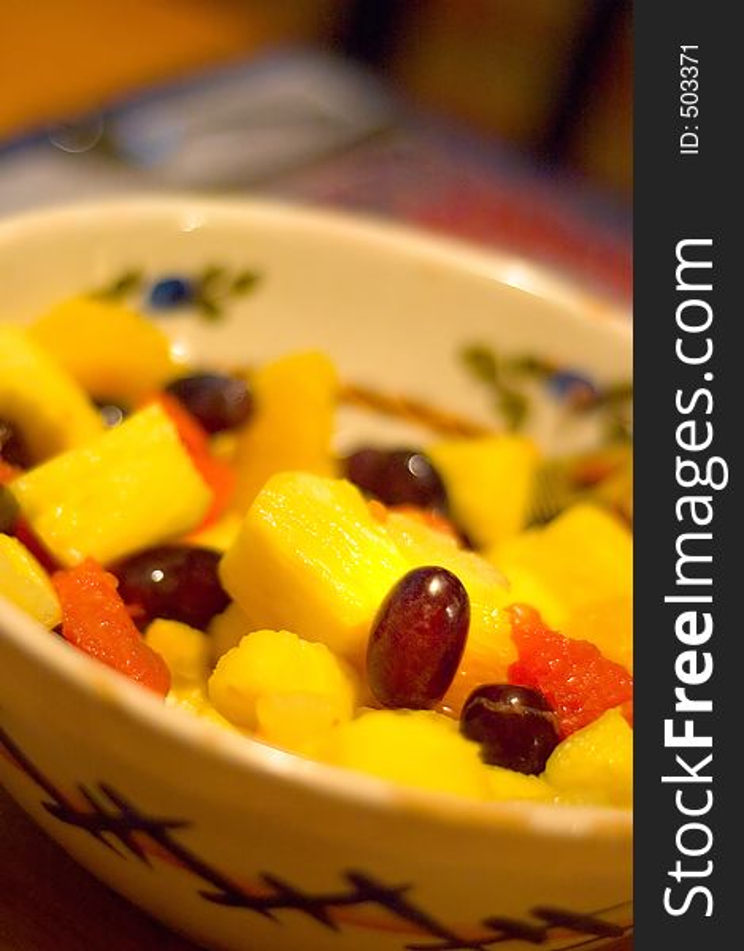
What does the pineapple chunk at (354, 571) measure lengthwise? Measure in centimeters. Roughly is fine. Write numbers in words. four centimetres
What does the dark red grape at (418, 639) measure lengthwise? Measure in centimeters. Roughly is fine. Write numbers in words. two centimetres
What does the melon cube at (115, 492) measure lengthwise? Measure in centimeters. Roughly is fine. Write numbers in words. three centimetres
Before the grasp: does the melon cube at (115, 492) fit within a 3.8 centimetres grip aperture? Answer yes or no. yes
How far into the scene is the pineapple chunk at (354, 571), counting from the camera? Measure in centimeters. Roughly is fine. Write numbers in words. thirty centimetres
What's the range from the camera to the melon cube at (115, 492)? Measure in centimeters. Roughly is fine. Write numbers in words. thirty-two centimetres
